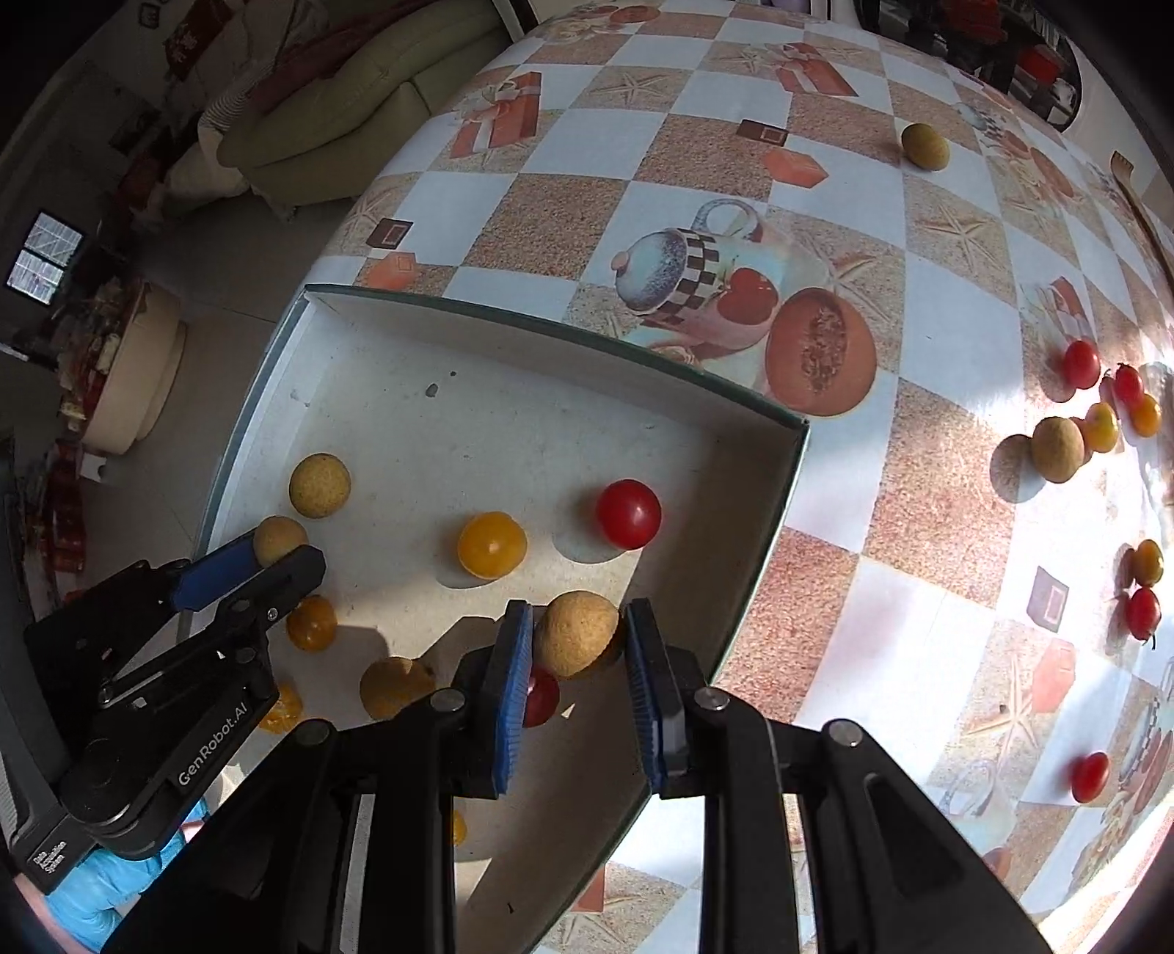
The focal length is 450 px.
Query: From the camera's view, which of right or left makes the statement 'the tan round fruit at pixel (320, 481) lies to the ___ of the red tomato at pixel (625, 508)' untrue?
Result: right
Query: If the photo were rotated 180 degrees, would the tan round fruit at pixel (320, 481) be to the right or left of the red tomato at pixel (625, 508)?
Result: right
